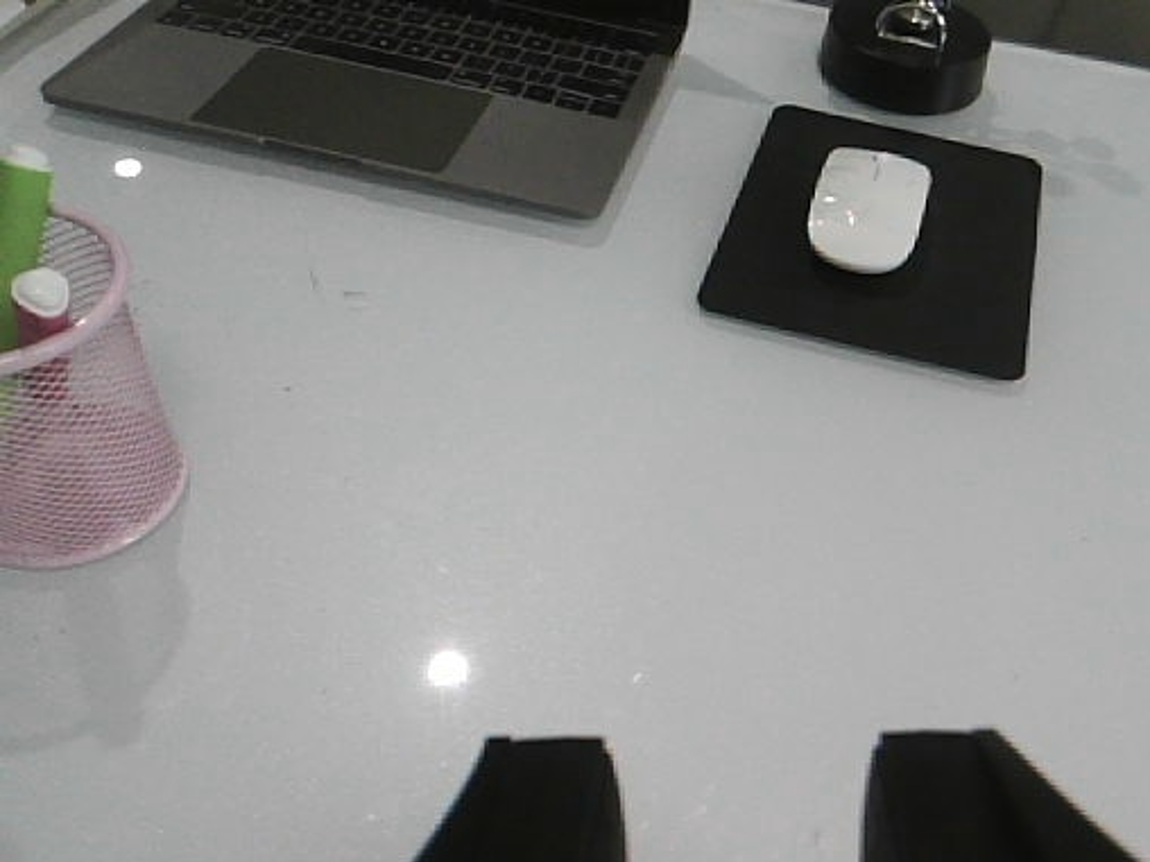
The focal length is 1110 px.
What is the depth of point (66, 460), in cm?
38.3
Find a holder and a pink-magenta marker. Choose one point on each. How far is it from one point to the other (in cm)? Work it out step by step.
Holder: pixel (93, 469), depth ≈ 39.2 cm
Pink-magenta marker: pixel (37, 292), depth ≈ 36.6 cm
Gap in the image plane ≈ 5.6 cm
Depth gap = 39.2 - 36.6 = 2.6 cm
Straight-line distance = √(gap in the image plane² + depth gap²) = √(5.6² + 2.6²) = 6.2 cm
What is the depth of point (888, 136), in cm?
67.0
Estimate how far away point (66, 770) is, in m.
0.36
